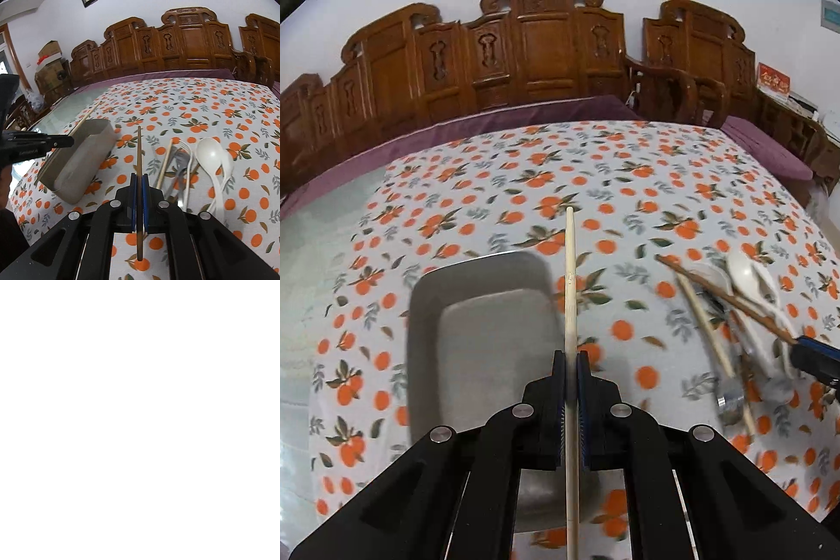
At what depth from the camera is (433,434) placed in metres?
0.06

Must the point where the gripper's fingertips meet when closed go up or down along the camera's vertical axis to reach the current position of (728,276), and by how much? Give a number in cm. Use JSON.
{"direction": "up", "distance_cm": 4.7}

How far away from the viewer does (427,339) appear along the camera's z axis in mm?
214

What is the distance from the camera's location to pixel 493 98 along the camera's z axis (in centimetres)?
93.0

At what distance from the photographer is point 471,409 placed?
19.5 centimetres

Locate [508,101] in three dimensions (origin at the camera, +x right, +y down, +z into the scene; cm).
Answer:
(-23.3, -78.0, 95.0)

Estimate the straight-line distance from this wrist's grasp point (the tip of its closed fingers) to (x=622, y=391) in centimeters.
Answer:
10.1

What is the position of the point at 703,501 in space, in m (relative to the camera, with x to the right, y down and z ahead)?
(0.034, 0.052, 0.039)

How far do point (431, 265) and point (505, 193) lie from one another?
14.8 cm

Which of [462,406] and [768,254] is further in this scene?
[768,254]

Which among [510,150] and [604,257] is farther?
[510,150]

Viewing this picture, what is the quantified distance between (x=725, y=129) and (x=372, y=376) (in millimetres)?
1259

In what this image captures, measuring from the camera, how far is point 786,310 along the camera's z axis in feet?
0.77

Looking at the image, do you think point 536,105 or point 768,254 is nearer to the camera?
point 768,254

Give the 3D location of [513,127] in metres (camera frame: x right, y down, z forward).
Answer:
(-0.165, -0.523, 0.791)

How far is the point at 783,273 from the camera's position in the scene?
0.27m

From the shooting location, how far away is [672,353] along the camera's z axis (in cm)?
21.9

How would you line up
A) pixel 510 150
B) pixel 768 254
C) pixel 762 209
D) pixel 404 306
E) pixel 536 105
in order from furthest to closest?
pixel 536 105
pixel 510 150
pixel 762 209
pixel 768 254
pixel 404 306

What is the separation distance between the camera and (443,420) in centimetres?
18.7

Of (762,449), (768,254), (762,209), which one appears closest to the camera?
(762,449)

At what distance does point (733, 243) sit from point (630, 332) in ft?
0.66

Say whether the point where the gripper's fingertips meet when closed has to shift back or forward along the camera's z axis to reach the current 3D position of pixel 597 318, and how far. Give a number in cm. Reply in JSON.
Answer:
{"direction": "forward", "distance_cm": 11.4}

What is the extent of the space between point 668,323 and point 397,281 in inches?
12.15

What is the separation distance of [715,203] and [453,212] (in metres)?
0.39

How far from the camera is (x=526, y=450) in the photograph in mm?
65

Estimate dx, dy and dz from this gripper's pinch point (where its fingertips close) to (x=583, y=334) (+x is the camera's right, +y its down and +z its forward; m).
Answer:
(0.015, 0.008, 0.106)

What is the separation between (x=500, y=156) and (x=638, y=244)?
308 mm
